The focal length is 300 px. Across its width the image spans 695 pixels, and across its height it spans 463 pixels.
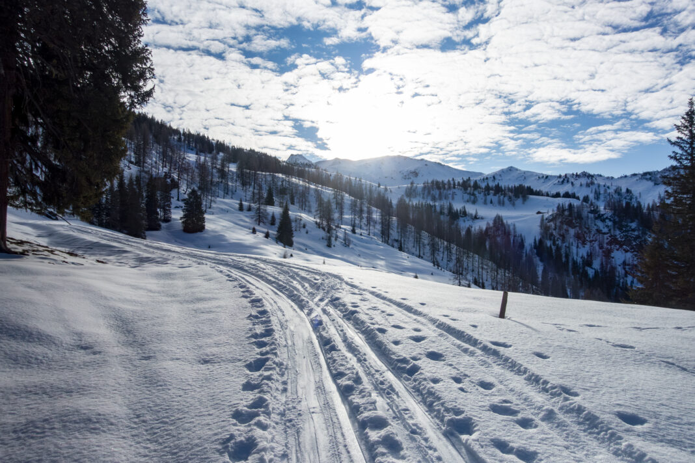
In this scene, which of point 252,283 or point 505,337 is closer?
point 505,337

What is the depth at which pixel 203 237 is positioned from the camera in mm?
47094

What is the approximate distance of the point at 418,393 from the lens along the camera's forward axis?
13.7 ft

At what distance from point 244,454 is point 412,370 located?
272 centimetres

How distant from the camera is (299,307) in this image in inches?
327

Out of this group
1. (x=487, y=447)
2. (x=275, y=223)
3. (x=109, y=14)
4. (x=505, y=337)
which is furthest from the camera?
(x=275, y=223)

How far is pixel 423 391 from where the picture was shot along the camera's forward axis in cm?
418

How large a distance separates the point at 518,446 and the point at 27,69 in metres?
13.8

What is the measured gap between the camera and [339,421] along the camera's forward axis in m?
3.60

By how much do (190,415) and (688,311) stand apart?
464 inches

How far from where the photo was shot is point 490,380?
4.43 meters

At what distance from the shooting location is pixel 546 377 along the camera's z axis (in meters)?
4.34

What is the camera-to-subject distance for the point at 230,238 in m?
46.5

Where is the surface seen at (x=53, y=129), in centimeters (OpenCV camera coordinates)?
(-863, -299, 884)

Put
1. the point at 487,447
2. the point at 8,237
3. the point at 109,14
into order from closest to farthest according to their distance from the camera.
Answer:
the point at 487,447
the point at 109,14
the point at 8,237

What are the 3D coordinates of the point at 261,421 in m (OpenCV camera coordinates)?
(-0.98, 2.17, 3.44)

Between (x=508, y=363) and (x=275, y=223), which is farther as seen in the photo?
(x=275, y=223)

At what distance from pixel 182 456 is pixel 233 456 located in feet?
1.48

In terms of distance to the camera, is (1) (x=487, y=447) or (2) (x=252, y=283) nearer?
(1) (x=487, y=447)

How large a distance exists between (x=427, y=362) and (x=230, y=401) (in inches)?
120

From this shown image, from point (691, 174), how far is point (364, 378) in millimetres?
23588

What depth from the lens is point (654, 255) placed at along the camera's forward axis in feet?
59.5

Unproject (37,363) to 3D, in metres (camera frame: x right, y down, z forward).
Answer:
(-4.08, 1.74, 3.96)
